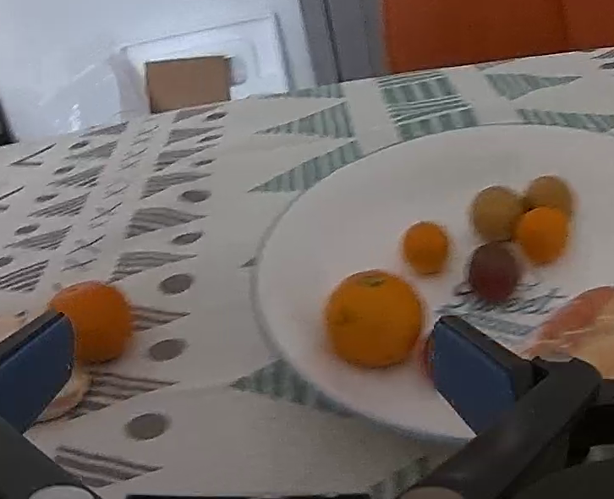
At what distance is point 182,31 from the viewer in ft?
5.418

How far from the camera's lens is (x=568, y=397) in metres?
0.082

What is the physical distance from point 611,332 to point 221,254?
0.203 metres

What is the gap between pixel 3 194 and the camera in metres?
0.466

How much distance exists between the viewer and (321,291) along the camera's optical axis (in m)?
0.266

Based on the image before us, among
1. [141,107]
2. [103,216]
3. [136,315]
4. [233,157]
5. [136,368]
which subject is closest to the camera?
[136,368]

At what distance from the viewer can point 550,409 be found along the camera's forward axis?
0.259 ft

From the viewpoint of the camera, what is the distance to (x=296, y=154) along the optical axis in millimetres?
421

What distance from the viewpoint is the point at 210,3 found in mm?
1605

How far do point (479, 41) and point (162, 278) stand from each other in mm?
514

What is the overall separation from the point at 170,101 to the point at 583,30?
1.246 meters

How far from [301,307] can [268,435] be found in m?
0.052

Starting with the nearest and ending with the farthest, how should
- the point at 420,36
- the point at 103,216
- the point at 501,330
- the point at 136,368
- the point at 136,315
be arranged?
1. the point at 501,330
2. the point at 136,368
3. the point at 136,315
4. the point at 103,216
5. the point at 420,36

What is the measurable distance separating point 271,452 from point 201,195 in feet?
0.690

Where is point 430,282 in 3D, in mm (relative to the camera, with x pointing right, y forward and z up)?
(56, 281, -15)

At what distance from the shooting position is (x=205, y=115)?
1.699ft

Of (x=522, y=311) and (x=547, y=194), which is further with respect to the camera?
(x=547, y=194)

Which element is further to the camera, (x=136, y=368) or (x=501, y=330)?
(x=136, y=368)

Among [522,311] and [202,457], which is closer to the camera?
[202,457]

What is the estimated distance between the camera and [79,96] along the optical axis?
5.152 ft

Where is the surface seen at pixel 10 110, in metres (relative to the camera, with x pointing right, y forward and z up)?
(-0.926, 1.790, 0.422)

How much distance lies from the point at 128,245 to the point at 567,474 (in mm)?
325

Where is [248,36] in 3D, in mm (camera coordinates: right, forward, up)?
(-155, 1637, 573)
